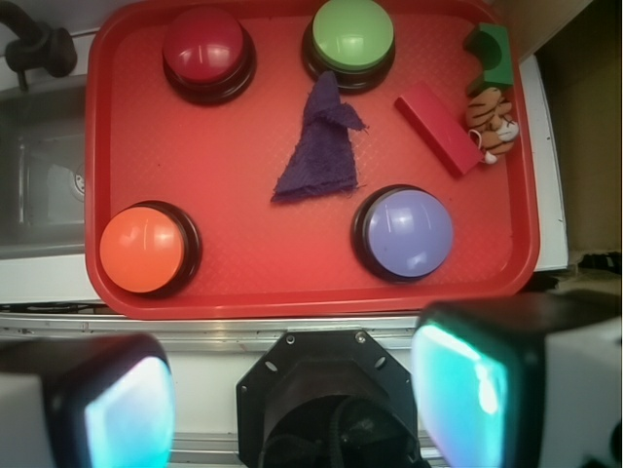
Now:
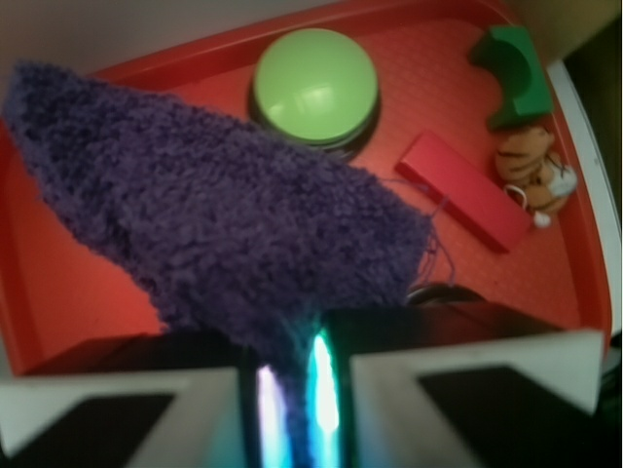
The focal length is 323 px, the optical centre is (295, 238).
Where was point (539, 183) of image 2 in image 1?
[491, 129]
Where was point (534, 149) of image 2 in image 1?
[489, 101]
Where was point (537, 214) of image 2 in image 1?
[488, 153]
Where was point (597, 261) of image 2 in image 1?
[530, 200]
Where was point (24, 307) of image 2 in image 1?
[111, 144]
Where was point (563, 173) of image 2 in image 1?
[509, 124]
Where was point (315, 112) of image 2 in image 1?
[349, 49]
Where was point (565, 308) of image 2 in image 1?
[500, 232]
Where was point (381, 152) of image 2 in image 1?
[387, 92]
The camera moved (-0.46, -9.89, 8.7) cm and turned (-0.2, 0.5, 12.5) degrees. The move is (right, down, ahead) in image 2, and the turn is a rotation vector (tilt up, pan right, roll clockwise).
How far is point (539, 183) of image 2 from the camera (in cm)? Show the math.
In image 1: (491, 129)
Lens distortion: too large to triangulate
Depth ≈ 18.8 cm
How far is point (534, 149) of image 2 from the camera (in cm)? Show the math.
In image 1: (489, 101)
Lens distortion: too large to triangulate
Depth ≈ 17.4 cm
